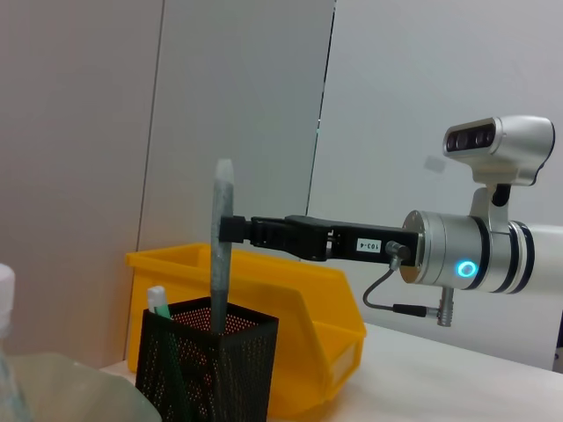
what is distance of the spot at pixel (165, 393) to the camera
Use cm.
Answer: Depth: 36.9 cm.
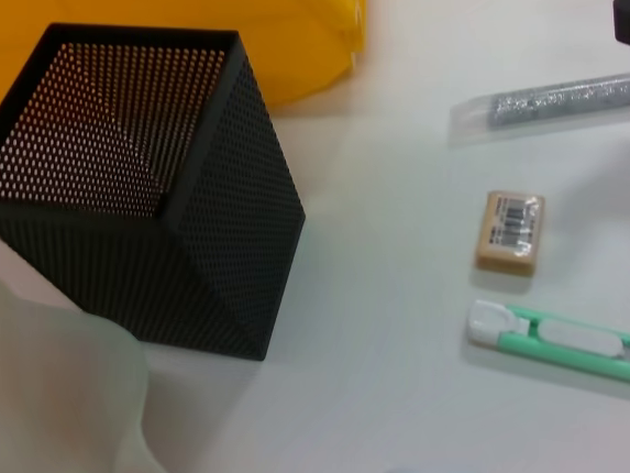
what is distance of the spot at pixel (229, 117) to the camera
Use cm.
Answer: Depth: 21.1 cm.
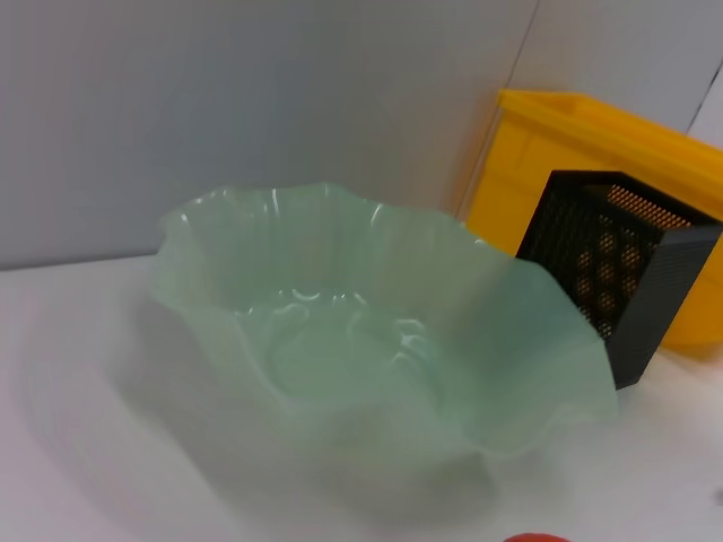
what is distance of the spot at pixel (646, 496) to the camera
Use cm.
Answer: Depth: 33.0 cm.
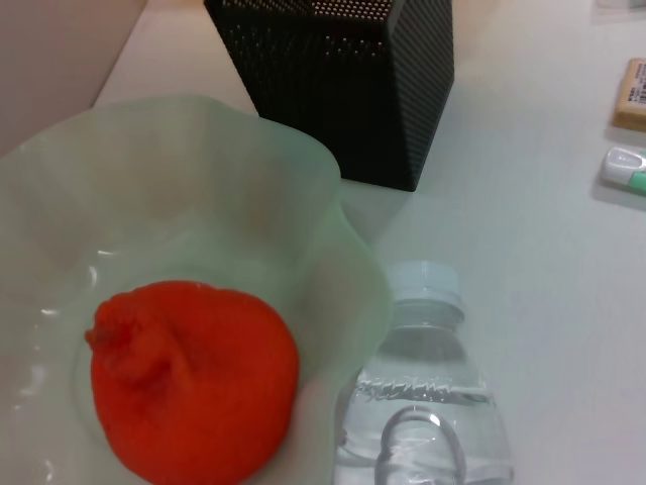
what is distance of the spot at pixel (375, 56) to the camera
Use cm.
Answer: Depth: 21.7 cm.
